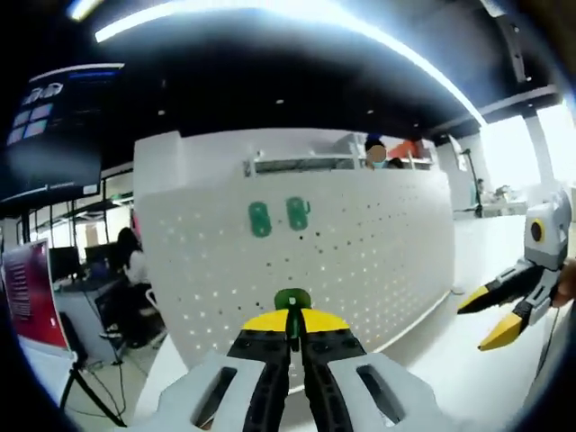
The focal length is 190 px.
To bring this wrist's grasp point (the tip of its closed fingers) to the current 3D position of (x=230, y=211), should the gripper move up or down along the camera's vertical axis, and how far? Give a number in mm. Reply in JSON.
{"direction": "up", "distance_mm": 62}

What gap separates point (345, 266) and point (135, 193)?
288.7cm

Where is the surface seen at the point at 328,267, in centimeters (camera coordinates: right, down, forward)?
(5.3, 7.0, 27.3)

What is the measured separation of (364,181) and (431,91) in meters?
3.539

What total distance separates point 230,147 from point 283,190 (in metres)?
2.711

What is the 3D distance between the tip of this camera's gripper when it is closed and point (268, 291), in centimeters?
13.0

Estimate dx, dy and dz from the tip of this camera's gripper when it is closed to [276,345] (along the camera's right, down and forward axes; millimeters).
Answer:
(-4, 1, -58)

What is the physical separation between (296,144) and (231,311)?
9.706ft

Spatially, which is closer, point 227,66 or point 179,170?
point 227,66

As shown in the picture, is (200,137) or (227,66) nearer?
(227,66)

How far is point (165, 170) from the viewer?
216.5 cm

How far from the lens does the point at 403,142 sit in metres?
3.645

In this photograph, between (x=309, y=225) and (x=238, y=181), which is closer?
(x=238, y=181)

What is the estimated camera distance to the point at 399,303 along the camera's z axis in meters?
0.326

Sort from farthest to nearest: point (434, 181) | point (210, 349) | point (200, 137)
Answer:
point (200, 137)
point (434, 181)
point (210, 349)

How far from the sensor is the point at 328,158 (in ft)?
8.220

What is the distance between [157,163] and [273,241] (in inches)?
109.67

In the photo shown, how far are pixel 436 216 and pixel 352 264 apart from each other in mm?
301

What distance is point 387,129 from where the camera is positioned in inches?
125.83

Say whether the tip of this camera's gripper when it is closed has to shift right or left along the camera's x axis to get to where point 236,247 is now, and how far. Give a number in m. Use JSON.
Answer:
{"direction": "left", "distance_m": 0.067}

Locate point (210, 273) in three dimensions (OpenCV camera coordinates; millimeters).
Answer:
(-103, 67, 220)

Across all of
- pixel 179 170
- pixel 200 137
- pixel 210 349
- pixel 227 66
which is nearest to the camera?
pixel 210 349

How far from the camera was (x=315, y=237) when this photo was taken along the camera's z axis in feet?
0.880

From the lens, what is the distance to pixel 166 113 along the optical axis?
1.816 metres

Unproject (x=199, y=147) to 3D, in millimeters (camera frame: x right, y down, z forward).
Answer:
(-1379, -1090, 2467)

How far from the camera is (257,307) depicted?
0.777 feet

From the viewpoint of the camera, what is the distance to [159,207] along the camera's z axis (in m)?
0.201
